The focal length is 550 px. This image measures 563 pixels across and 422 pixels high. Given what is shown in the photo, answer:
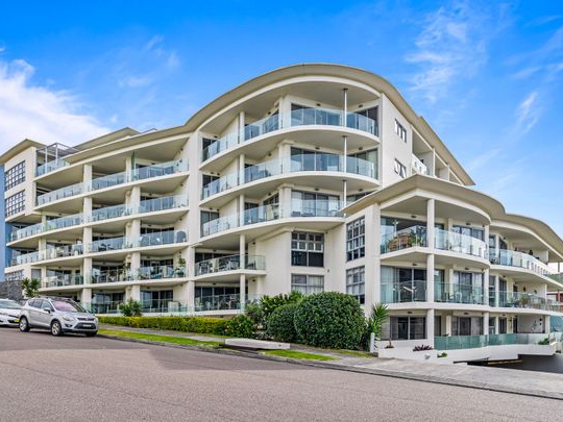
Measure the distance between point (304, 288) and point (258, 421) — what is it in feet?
81.9

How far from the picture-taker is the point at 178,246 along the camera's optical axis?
4044 cm

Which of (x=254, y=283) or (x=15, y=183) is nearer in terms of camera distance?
(x=254, y=283)

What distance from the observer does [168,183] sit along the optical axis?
1704 inches

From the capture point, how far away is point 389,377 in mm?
14508

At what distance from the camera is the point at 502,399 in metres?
11.1

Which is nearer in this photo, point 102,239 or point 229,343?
point 229,343

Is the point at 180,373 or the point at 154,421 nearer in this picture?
the point at 154,421

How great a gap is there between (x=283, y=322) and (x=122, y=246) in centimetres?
2386

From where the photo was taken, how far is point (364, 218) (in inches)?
1139

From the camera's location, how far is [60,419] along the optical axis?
310 inches

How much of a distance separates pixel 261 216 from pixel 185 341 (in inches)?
500

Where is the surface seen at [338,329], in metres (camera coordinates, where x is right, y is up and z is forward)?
(2.25, -4.71, 21.67)

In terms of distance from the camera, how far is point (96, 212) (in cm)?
4572

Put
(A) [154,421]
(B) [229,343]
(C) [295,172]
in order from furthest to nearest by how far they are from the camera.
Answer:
(C) [295,172], (B) [229,343], (A) [154,421]

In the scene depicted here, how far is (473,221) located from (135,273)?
82.1ft

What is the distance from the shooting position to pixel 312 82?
32.5 metres

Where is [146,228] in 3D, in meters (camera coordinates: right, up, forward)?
(-11.29, -1.48, 45.66)

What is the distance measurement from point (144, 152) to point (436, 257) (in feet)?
89.5

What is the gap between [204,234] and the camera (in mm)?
38312

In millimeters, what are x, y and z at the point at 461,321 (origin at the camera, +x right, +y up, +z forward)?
(10148, -6235, 30829)

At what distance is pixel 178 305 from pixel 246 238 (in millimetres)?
7728

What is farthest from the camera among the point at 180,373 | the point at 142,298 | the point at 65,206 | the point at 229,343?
the point at 65,206
